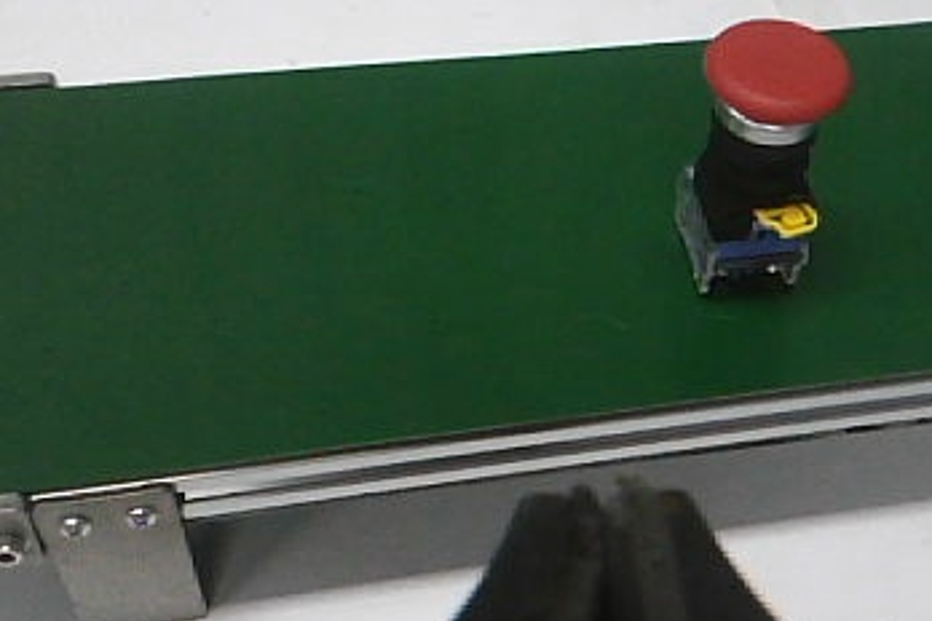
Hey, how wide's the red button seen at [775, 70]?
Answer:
Best guess: 3.7 centimeters.
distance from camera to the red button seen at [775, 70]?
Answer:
Roughly 33.5 centimeters.
